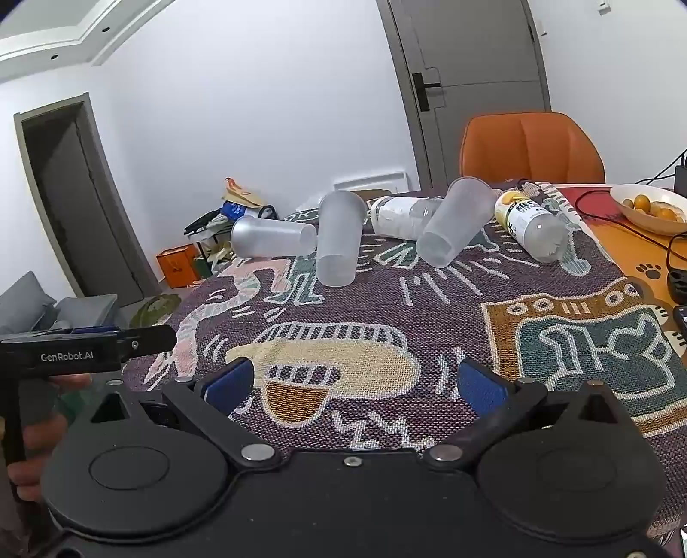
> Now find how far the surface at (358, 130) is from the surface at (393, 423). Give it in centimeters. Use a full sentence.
The distance of the surface at (393, 423) from the surface at (358, 130) is about 182 cm.
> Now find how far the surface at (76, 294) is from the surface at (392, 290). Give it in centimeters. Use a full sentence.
The distance of the surface at (392, 290) from the surface at (76, 294) is about 249 cm.
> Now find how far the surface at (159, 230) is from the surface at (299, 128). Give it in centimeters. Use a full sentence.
The distance of the surface at (299, 128) from the surface at (159, 230) is about 154 cm.
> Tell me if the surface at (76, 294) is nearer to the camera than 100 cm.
No
